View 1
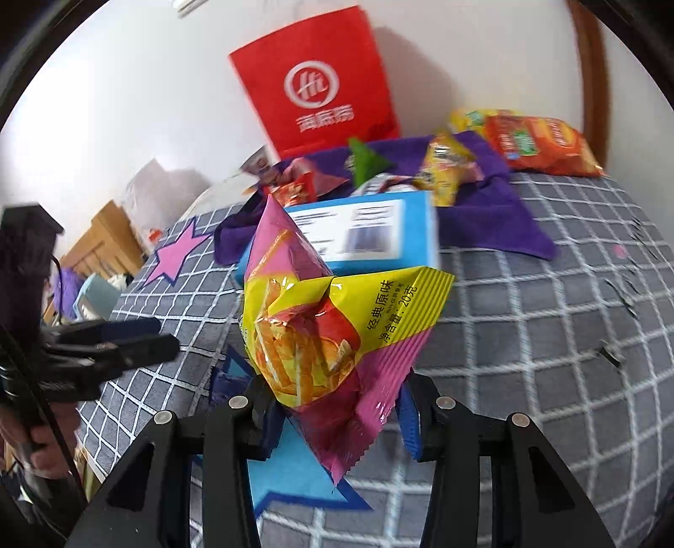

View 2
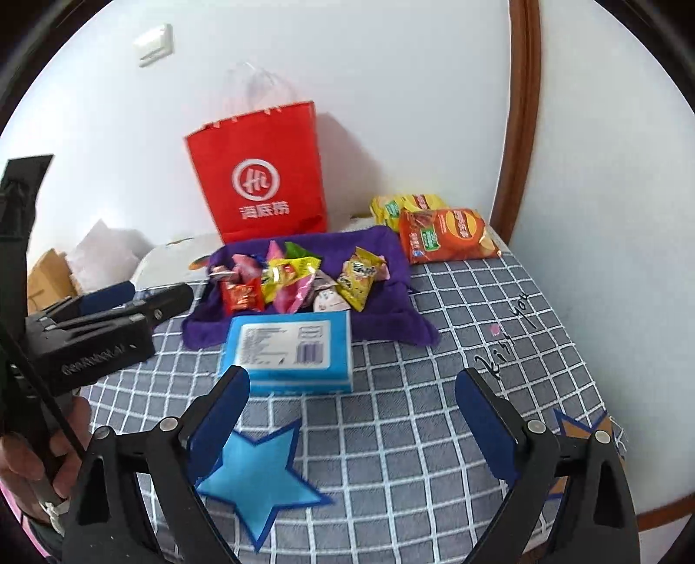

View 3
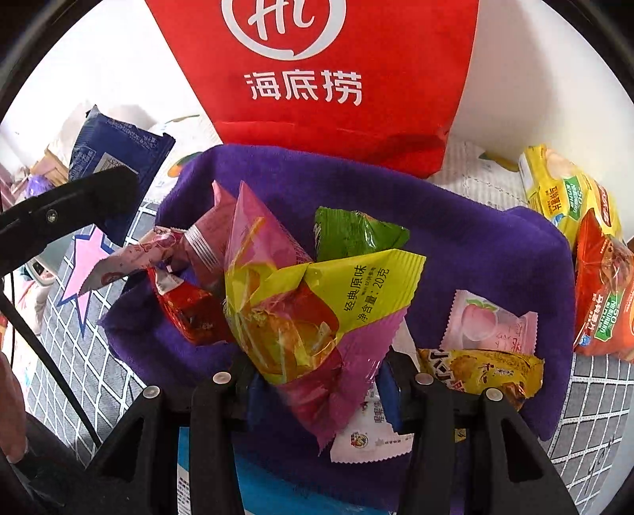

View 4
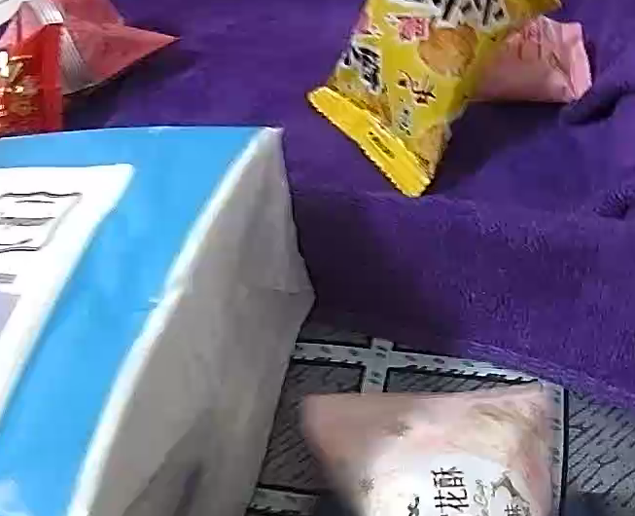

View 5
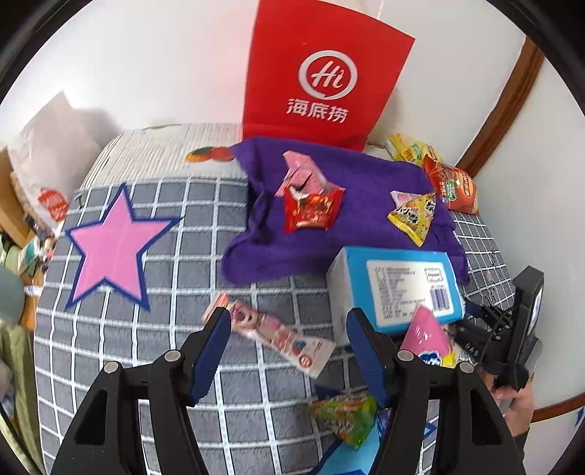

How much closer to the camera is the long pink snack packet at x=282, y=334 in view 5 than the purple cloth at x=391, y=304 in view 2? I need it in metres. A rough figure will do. 0.19 m.
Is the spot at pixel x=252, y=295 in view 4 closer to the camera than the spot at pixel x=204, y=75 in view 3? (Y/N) Y.
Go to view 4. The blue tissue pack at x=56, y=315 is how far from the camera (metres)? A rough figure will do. Approximately 0.09 m.
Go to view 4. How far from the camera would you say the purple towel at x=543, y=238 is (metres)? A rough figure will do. Approximately 0.12 m.
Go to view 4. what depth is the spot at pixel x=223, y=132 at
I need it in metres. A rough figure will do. Approximately 0.12 m.
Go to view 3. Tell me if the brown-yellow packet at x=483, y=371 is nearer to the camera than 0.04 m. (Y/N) N.
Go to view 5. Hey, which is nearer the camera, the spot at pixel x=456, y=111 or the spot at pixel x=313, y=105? The spot at pixel x=313, y=105.
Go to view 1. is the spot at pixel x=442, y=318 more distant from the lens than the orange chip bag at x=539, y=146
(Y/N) N.
